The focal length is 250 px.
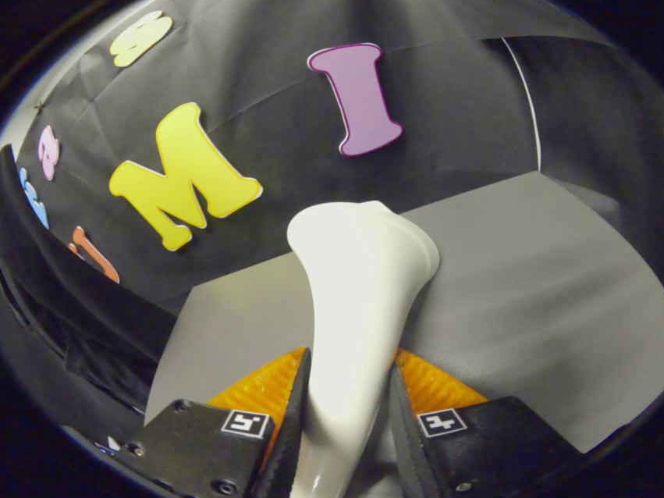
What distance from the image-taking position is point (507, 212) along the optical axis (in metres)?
0.168

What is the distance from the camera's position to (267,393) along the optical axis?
88mm

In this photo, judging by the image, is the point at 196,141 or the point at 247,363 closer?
the point at 247,363

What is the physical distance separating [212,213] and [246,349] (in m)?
0.528

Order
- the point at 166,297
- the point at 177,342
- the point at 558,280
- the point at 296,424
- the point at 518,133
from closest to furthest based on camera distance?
the point at 296,424 → the point at 558,280 → the point at 177,342 → the point at 518,133 → the point at 166,297

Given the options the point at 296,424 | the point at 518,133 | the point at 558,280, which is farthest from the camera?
the point at 518,133

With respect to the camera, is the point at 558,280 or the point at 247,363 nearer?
the point at 558,280

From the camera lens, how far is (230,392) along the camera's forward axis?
85 mm

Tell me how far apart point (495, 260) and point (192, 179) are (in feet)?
2.151

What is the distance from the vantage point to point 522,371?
0.258 feet

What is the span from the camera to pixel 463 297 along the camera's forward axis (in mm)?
134

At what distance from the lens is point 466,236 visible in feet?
0.573

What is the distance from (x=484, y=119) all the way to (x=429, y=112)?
140 millimetres

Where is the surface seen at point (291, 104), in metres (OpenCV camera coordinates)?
(-0.096, -0.364, 0.459)

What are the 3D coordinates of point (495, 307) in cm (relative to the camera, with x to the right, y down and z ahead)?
(9.1, 3.8, 11.6)

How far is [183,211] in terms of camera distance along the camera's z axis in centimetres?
60.5

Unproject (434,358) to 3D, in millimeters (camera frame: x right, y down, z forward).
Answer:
(54, 67, 114)

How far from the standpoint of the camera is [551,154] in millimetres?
352

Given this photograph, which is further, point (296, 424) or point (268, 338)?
point (268, 338)

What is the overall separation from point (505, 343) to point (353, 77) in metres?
0.585

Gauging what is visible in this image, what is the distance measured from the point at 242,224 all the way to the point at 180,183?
0.222 metres

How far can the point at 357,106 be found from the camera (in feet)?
1.560

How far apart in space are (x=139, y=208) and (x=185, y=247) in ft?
0.707
